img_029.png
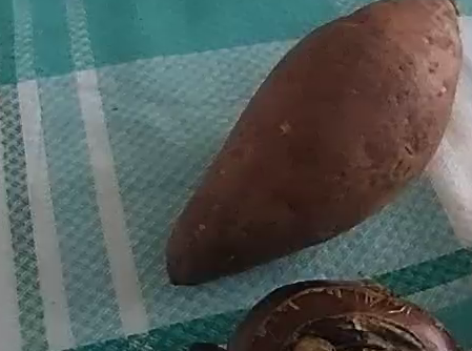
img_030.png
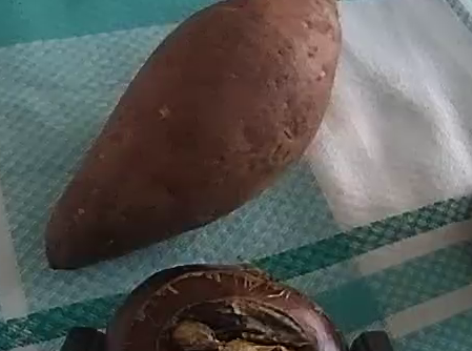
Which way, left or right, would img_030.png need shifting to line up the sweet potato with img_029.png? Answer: right
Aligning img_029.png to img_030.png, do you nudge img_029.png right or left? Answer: left
